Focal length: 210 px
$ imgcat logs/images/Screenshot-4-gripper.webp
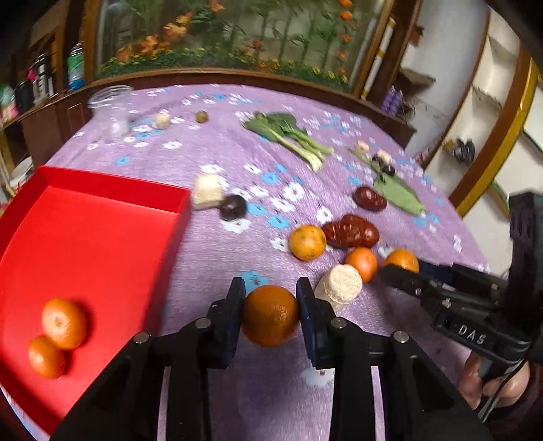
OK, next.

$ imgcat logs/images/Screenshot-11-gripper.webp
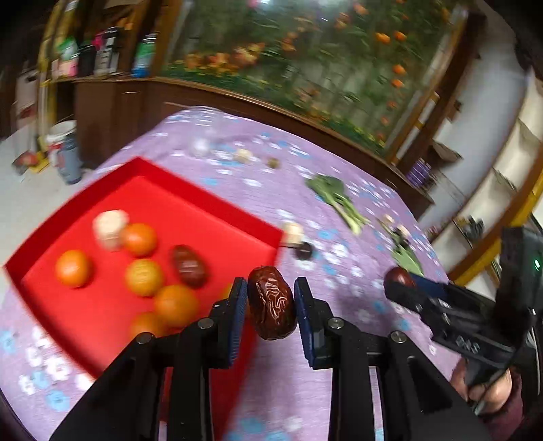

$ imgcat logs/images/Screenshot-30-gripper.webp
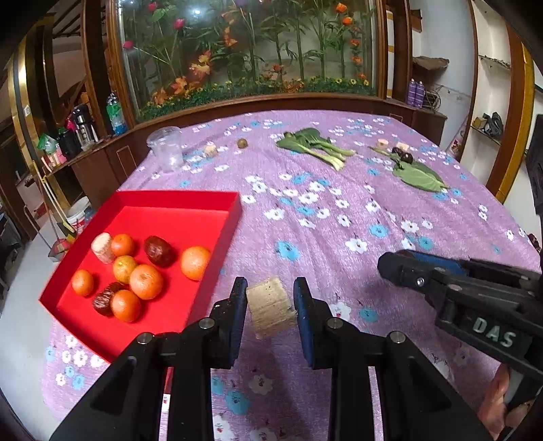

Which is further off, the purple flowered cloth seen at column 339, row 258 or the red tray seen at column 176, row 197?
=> The red tray
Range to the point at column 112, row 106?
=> 35.5 inches
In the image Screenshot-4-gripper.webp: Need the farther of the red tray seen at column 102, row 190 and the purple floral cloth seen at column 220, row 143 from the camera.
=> The purple floral cloth
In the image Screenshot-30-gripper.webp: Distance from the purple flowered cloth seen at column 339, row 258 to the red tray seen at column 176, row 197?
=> 9.2 inches
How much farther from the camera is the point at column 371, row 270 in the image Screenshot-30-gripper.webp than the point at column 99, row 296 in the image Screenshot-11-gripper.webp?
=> 2.6 inches
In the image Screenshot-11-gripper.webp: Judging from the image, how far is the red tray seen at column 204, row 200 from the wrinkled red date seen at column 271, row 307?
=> 7.5 inches
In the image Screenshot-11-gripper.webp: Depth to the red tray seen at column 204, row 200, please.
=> 10.0 inches
